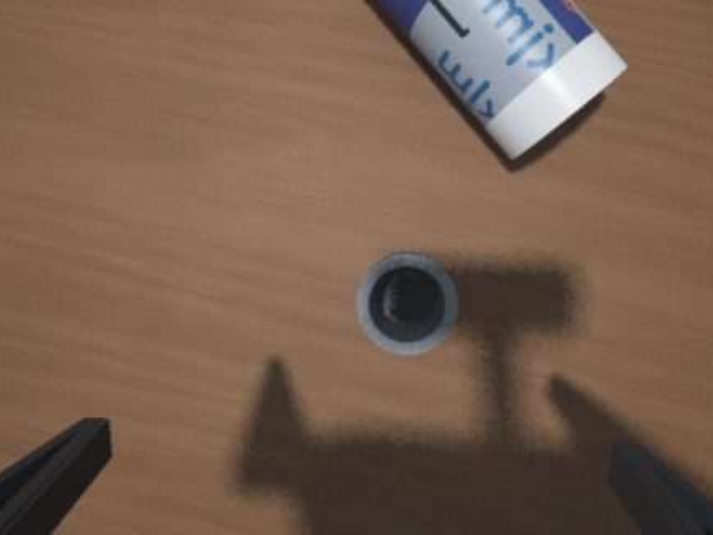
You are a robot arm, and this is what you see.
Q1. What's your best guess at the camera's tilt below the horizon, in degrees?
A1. 83

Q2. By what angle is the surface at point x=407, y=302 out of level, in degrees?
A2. 0

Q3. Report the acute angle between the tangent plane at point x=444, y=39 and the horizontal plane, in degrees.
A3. 55

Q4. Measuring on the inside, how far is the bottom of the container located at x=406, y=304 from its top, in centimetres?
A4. 3

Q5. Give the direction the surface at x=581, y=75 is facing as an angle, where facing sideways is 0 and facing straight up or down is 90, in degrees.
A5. 84

